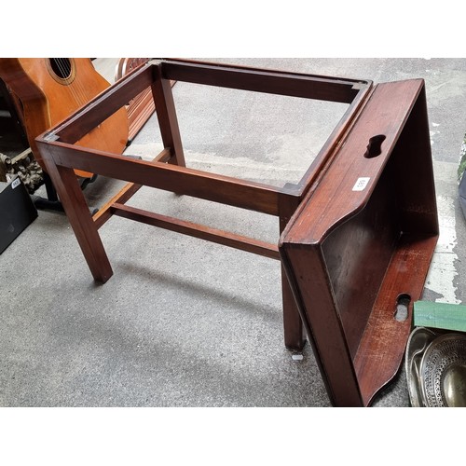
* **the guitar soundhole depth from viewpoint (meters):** 2.03
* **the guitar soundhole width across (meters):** 0.09
